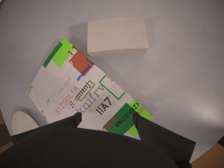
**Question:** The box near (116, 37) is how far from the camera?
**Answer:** around 14.7 cm

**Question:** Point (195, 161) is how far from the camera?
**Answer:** around 89.6 cm

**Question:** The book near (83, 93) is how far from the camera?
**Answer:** around 17.3 cm

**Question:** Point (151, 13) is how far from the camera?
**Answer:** around 18.2 cm

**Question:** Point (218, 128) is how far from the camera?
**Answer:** around 16.5 cm

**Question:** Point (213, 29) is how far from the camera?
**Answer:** around 16.5 cm

